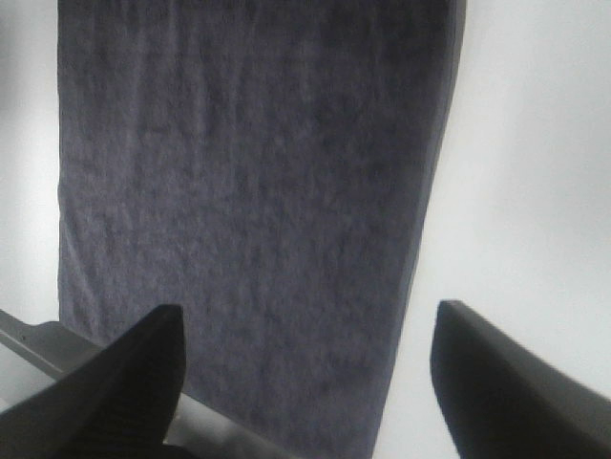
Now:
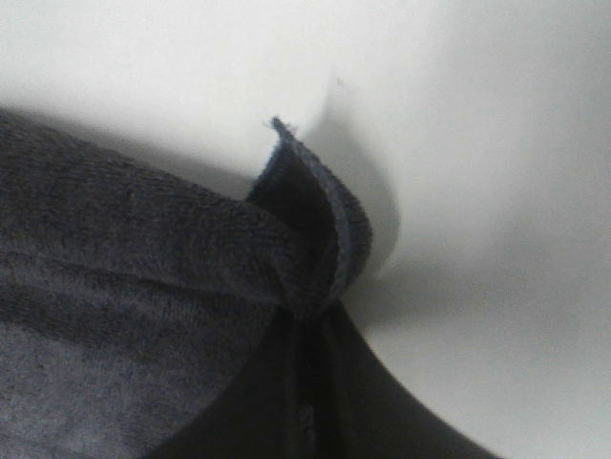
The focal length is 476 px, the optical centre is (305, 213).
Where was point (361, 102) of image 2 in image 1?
out of view
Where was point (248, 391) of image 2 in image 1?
on the gripper
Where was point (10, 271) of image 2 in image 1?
out of view
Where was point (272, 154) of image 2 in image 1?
out of view
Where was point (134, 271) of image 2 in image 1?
out of view
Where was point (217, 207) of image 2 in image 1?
out of view
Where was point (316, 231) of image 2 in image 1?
out of view
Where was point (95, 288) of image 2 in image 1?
out of view
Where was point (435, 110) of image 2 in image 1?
out of view
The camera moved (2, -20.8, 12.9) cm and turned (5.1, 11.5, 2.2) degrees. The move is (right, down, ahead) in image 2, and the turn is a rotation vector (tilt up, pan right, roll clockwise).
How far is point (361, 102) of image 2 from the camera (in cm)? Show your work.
Same point in image 1: out of view, so can't triangulate
Estimated depth ≈ 12.5 cm
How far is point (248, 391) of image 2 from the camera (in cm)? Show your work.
Same point in image 1: it moves with the camera, so can't triangulate
Estimated depth ≈ 7.8 cm
